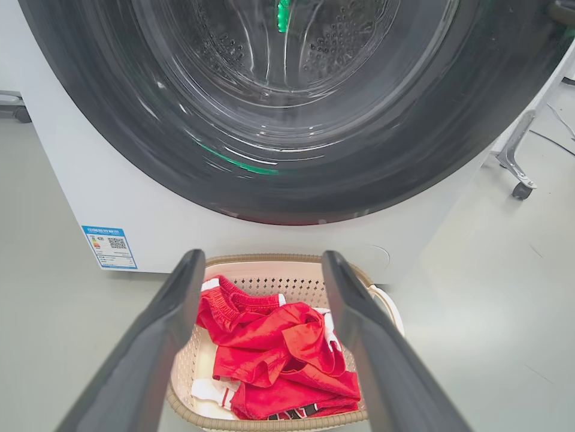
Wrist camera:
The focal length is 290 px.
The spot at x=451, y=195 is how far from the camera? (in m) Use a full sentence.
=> The estimated depth of the spot at x=451, y=195 from the camera is 0.427 m.
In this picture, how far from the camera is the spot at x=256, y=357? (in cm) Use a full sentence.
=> Measured from the camera, the spot at x=256, y=357 is 37.3 cm away.
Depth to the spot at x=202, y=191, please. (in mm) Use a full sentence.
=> The spot at x=202, y=191 lies at roughly 356 mm from the camera.
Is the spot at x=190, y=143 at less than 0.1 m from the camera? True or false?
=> false
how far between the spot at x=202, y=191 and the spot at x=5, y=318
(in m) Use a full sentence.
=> The actual distance between the spot at x=202, y=191 and the spot at x=5, y=318 is close to 0.414 m.
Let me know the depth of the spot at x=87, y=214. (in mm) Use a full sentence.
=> The camera sees the spot at x=87, y=214 at a depth of 416 mm.
